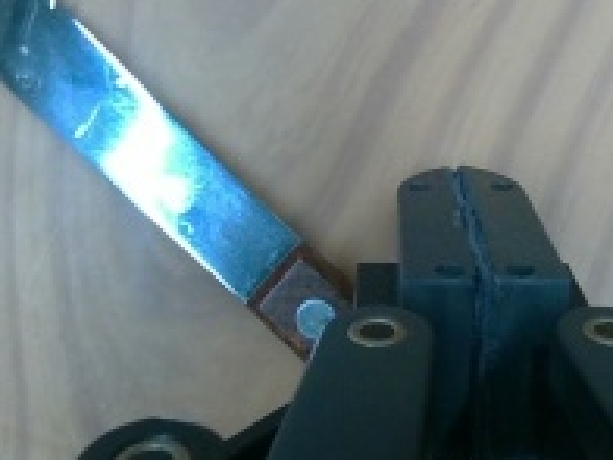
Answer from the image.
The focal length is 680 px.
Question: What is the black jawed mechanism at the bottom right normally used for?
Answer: Gripping and holding objects

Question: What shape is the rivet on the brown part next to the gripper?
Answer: Round

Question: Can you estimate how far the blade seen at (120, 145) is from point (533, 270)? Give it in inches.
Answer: 2.8

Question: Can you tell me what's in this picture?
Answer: A shiny flat metal tool with a brown, riveted handle end lies on a wood-grain surface, with a dark gripper in front of it at the lower right.

